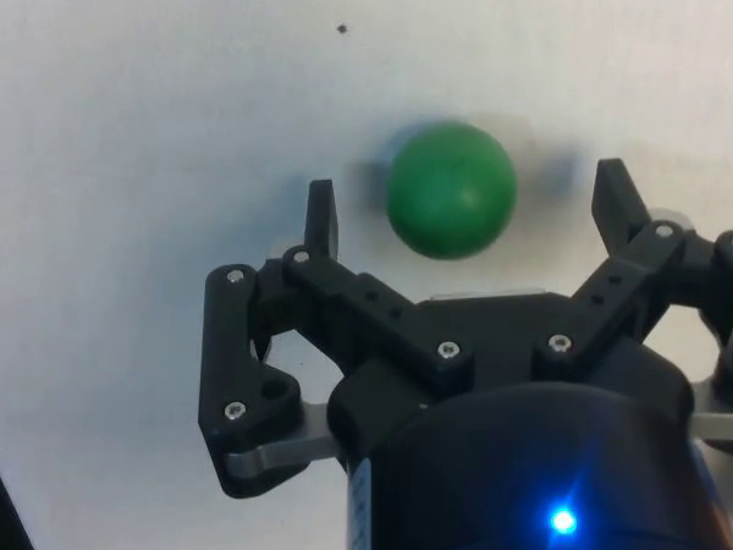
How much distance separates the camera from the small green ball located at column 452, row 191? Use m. About 0.225 m from the camera.
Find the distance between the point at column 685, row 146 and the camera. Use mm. 257 mm from the camera.
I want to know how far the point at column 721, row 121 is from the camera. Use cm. Its depth is about 25.1 cm.
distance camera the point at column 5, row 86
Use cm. Roughly 25.4 cm from the viewpoint.
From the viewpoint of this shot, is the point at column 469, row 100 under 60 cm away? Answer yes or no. yes
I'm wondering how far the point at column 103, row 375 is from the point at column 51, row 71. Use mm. 143 mm or so.
